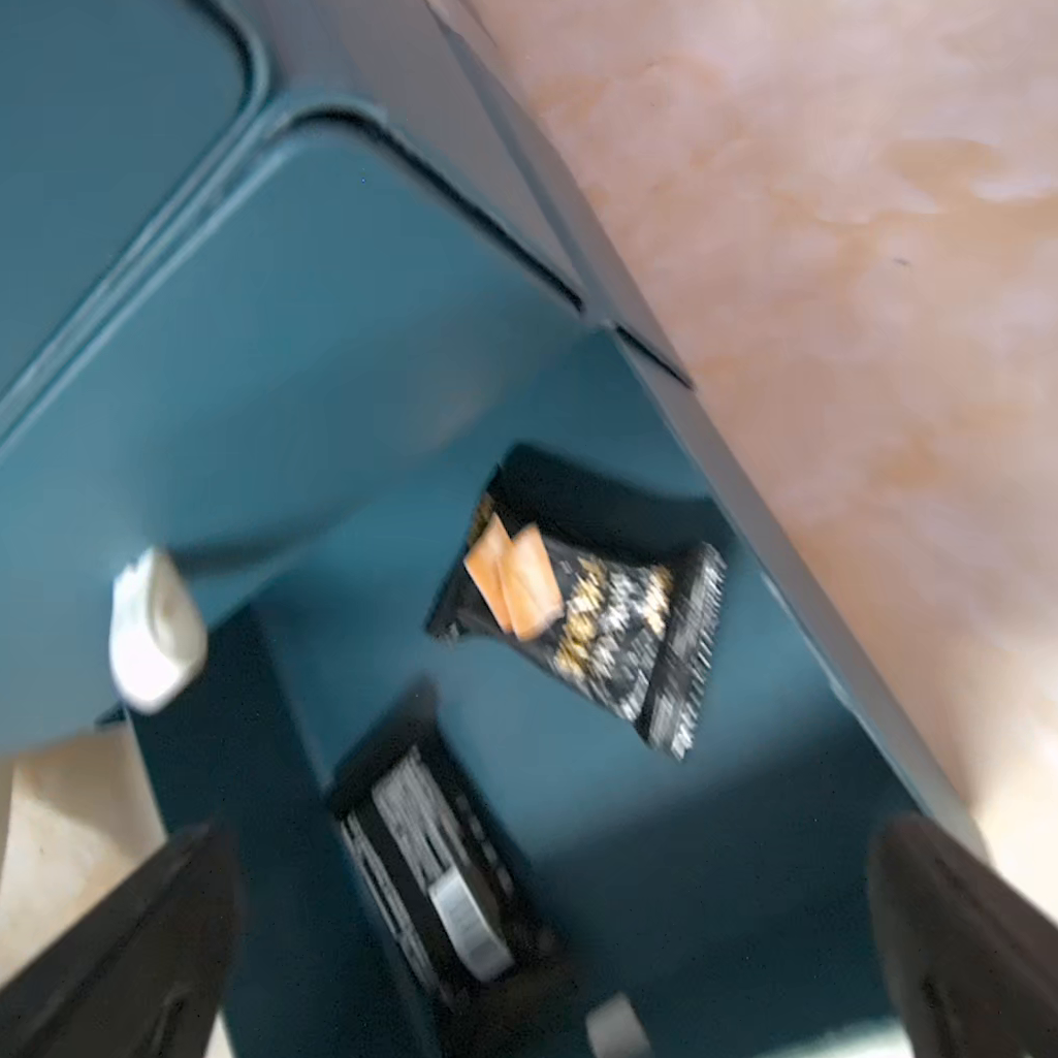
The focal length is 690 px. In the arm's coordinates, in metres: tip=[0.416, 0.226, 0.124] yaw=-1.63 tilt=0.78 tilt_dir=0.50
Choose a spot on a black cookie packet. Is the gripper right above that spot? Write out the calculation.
Black cookie packet: pixel (638, 560)
Going straight down, the gripper lands at: (731, 754)
Error right in the image ≈ -0.017 m
Error up in the image ≈ 0.047 m
Image right, in the arm's axes = (cos(yaw), sin(yaw)) = (cos(-1.63), sin(-1.63)) = (-0.059, -0.998)
Image up, in the arm's axes = (-sin(yaw), cos(yaw)) = (0.998, -0.059)
Move = error right × image right + error up × image up = -0.017 × (-0.059, -0.998) + 0.047 × (0.998, -0.059) = (0.048, 0.014) m
Target = tip + move = (0.416, 0.226) + (0.048, 0.014) = (0.464, 0.240) m
Length of the move = √(0.048² + 0.014²) = 0.050 m
Lined up (within 0.02 m)? 0.050 ≥ 0.02, so no
